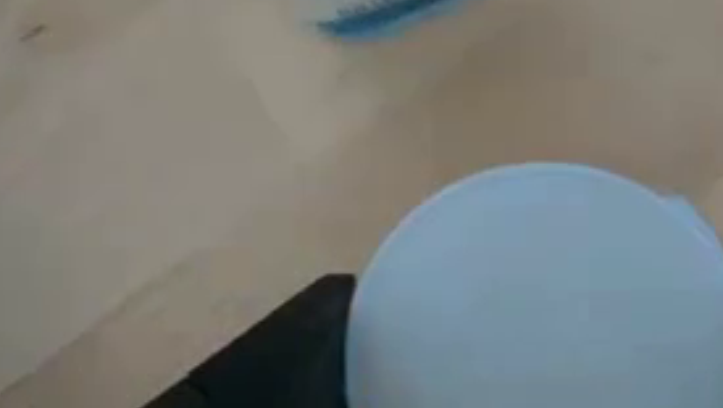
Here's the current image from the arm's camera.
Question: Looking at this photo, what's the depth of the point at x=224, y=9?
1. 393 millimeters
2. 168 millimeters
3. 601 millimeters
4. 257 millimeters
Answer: 2

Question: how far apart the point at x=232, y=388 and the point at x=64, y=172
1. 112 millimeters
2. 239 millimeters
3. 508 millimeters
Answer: 1

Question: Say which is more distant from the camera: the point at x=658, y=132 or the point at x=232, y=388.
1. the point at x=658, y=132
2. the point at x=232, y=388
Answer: 1

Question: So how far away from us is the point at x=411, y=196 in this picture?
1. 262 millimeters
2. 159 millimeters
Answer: 2

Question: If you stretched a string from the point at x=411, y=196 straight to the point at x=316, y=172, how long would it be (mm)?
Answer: 19 millimeters

